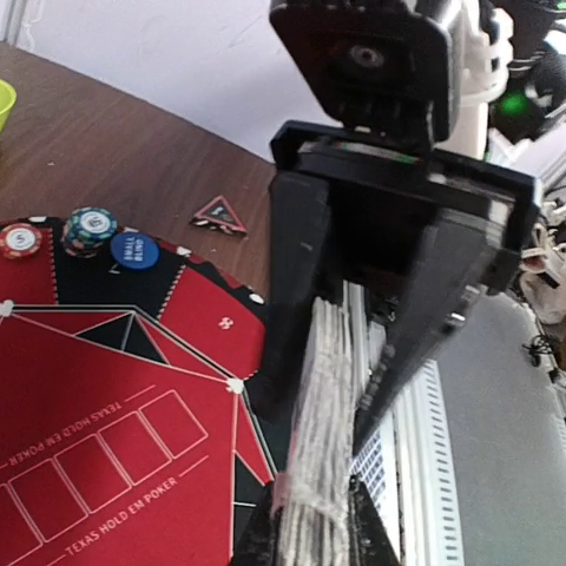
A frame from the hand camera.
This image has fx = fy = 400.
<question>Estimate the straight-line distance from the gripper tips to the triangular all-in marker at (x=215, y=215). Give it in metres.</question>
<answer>0.40 metres</answer>
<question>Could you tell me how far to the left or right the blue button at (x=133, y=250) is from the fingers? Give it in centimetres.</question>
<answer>17 centimetres left</answer>
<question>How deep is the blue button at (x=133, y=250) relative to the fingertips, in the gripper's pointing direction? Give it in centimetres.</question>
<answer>27 centimetres</answer>
